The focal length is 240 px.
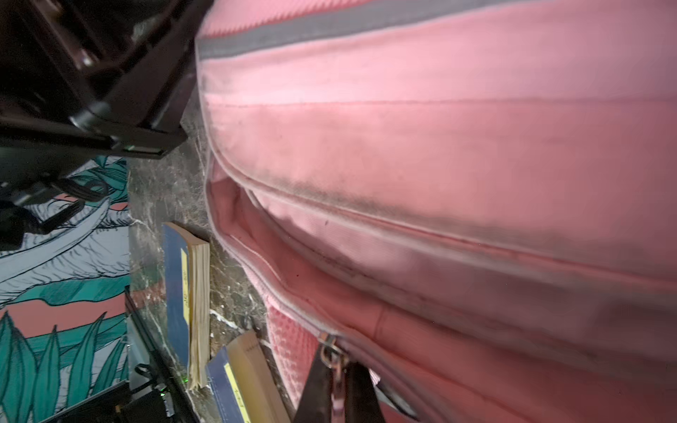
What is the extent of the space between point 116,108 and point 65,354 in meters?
0.765

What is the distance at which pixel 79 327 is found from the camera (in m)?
0.547

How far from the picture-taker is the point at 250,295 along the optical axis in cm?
24.4

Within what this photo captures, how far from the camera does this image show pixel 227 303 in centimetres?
27.6

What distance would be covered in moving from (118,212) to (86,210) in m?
0.051

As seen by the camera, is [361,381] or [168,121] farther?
[168,121]

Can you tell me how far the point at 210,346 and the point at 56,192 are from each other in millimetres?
255

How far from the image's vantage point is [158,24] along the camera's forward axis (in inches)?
3.89

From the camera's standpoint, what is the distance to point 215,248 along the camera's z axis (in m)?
0.280

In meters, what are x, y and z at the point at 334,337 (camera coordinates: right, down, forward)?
(-0.001, 0.041, 0.088)

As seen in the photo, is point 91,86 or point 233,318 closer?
point 91,86

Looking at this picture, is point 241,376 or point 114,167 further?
point 114,167

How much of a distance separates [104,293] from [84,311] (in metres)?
0.048

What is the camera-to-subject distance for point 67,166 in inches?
4.70

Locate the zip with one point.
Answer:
(337, 361)

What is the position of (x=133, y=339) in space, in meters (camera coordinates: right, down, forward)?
(-0.485, 0.269, 0.568)

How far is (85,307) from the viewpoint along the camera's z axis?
0.546m

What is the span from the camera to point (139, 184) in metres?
0.442
